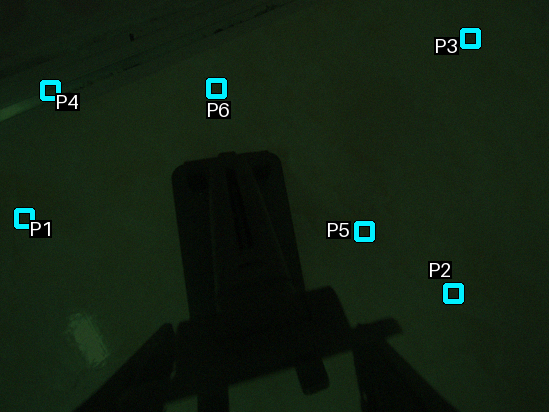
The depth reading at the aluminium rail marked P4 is 6 inches.
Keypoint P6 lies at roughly 6 inches from the camera.
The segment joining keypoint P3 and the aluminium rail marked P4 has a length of 13 inches.
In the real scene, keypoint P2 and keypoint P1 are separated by 11 inches, point to point.
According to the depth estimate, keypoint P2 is 7 inches from the camera.
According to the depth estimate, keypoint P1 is 5 inches from the camera.
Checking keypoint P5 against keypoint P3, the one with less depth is keypoint P5.
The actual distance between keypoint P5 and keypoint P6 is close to 6 inches.
